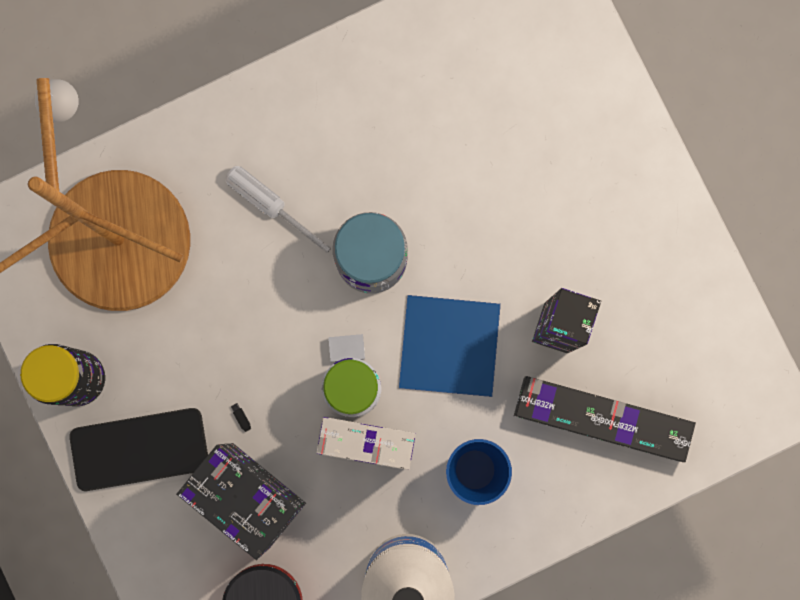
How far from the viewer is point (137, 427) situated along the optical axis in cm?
176.4

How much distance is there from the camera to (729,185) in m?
2.451

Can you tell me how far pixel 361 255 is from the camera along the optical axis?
1677 millimetres

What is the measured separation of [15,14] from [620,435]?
1.249m

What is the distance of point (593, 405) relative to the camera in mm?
1735

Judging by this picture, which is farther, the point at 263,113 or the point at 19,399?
the point at 19,399

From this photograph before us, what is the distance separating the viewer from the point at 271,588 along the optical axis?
67.87 inches

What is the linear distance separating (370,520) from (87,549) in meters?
0.786

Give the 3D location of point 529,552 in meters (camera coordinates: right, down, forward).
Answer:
(0.141, 0.274, 1.761)

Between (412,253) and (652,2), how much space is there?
87.8 centimetres

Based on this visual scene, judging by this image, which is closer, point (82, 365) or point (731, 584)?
point (82, 365)

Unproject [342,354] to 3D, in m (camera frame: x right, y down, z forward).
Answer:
(-0.062, 0.059, 1.762)

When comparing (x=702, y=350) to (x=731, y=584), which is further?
(x=731, y=584)

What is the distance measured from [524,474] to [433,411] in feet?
0.395

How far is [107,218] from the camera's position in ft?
5.829

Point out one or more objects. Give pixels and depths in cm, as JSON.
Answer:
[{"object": "box", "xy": [604, 419], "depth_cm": 173.4}]

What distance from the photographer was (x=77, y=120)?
8.070 ft

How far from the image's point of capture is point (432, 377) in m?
1.773
